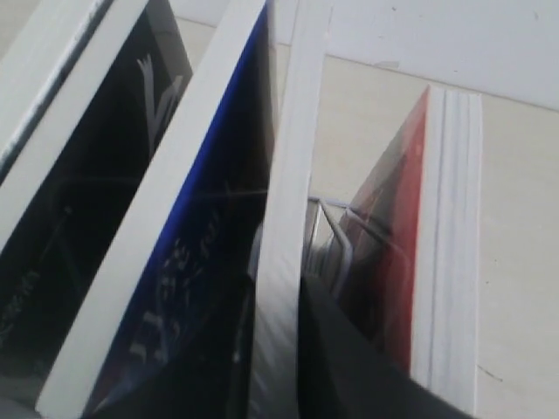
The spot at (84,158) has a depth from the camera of 5.0 in.
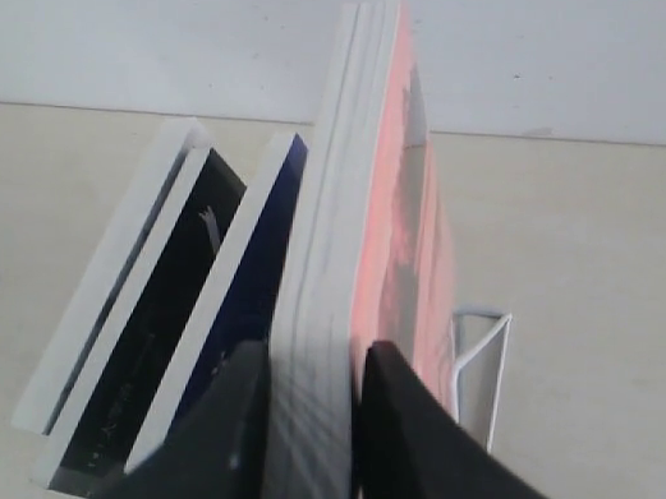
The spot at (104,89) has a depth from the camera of 23.7 in.
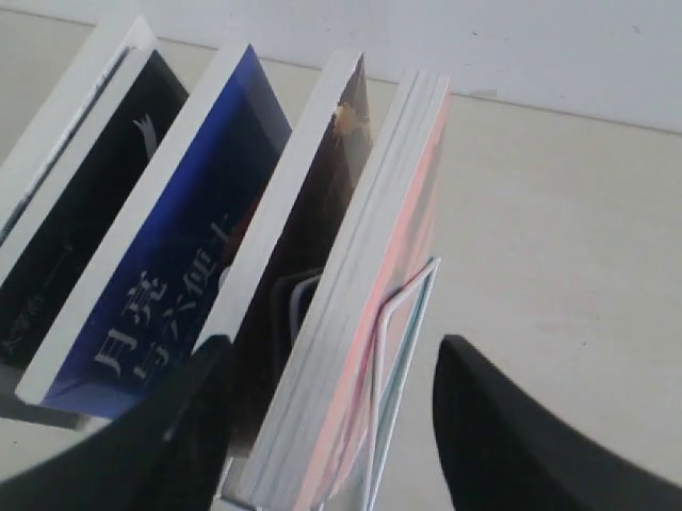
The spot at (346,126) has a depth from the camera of 7.6 in.
